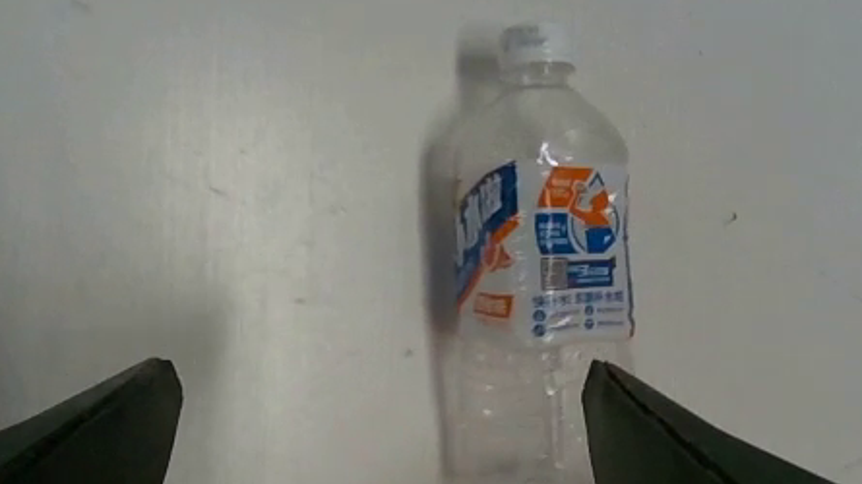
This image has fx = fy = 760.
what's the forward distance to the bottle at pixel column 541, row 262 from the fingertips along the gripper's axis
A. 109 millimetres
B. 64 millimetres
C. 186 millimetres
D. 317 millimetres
A.

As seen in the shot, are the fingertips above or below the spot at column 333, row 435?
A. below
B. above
B.

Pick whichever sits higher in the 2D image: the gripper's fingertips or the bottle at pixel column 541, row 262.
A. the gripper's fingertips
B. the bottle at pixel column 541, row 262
B.

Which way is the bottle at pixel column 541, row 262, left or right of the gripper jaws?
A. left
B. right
B.

